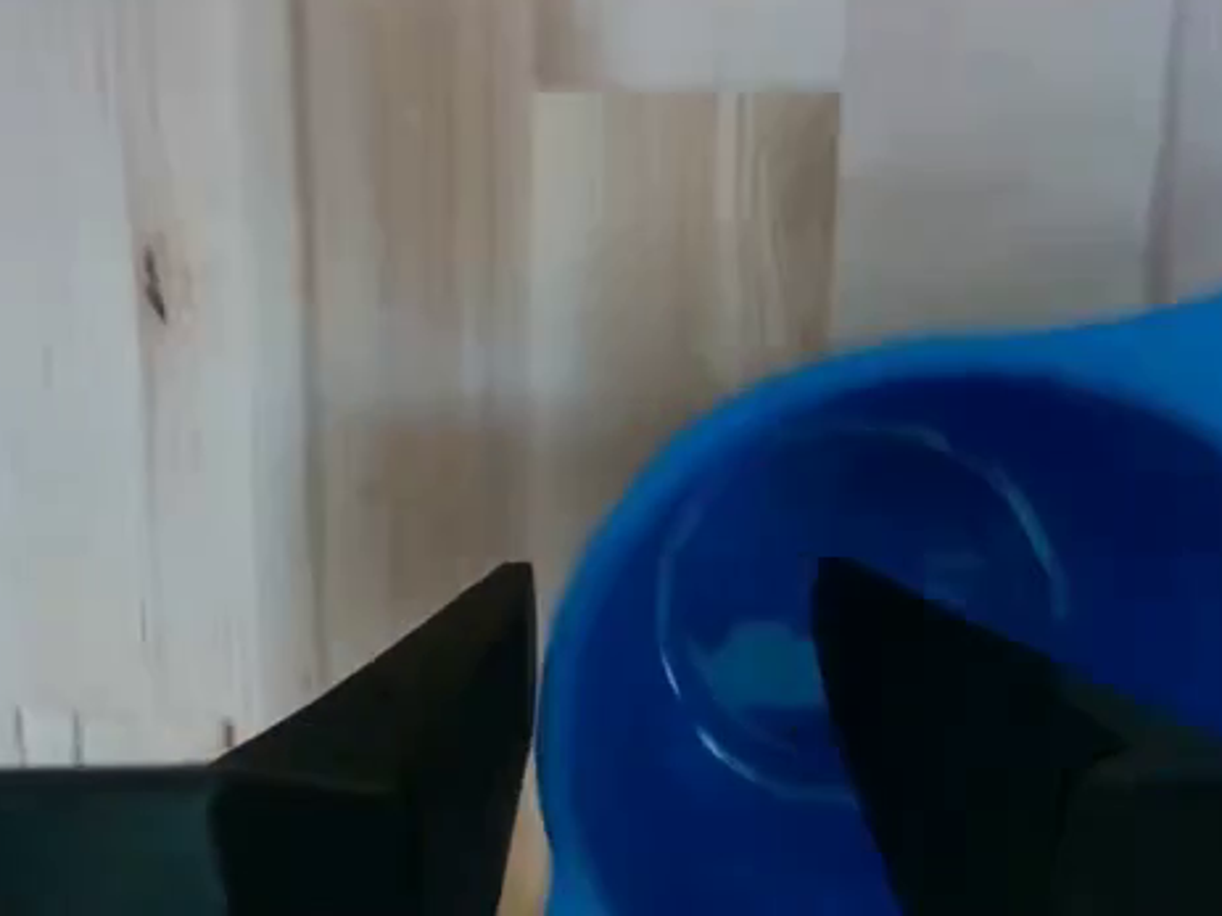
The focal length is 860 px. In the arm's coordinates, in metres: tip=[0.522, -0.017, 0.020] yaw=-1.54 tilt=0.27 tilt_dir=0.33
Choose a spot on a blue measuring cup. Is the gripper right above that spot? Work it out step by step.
Blue measuring cup: at (1141, 481)
Spot straight below the gripper: (672, 575)
Offset right in the picture ≈ 0.052 m
Offset up in the picture ≈ 0.016 m
Picture right, in the arm's axes = (cos(yaw), sin(yaw)) = (cos(-1.54), sin(-1.54)) = (0.031, -1.000)
Picture up, in the arm's axes = (-sin(yaw), cos(yaw)) = (1.000, 0.031)
Move = offset right × picture right + offset up × picture up = 0.052 × (0.031, -1.000) + 0.016 × (1.000, 0.031) = (0.018, -0.052) m
Target = tip + move = (0.522, -0.017) + (0.018, -0.052) = (0.540, -0.069) m
Distance to move = √(0.018² + (-0.052)²) = 0.055 m
Lined up (within 0.02 m)? 0.055 ≥ 0.02, so no
